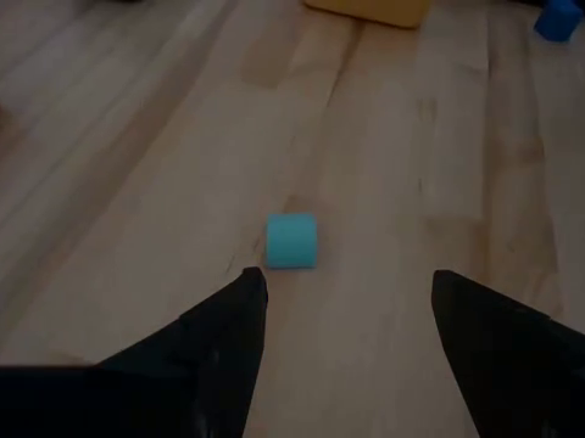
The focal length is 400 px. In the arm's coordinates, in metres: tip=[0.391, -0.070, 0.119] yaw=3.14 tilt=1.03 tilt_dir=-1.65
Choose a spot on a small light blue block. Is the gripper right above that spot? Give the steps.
Small light blue block: at (291, 239)
Where the gripper would land: (313, 402)
Error right in the picture ≈ -0.015 m
Error up in the picture ≈ 0.085 m
Picture right, in the arm's axes = (cos(yaw), sin(yaw)) = (cos(3.14), sin(3.14)) = (-1.000, 0.002)
Picture up, in the arm's axes = (-sin(yaw), cos(yaw)) = (-0.002, -1.000)
Move = error right × picture right + error up × picture up = -0.015 × (-1.000, 0.002) + 0.085 × (-0.002, -1.000) = (0.015, -0.085) m
Target = tip + move = (0.391, -0.070) + (0.015, -0.085) = (0.406, -0.155) m
Length of the move = √(0.015² + (-0.085)²) = 0.086 m
Lined up (within 0.02 m)? 0.086 ≥ 0.02, so no
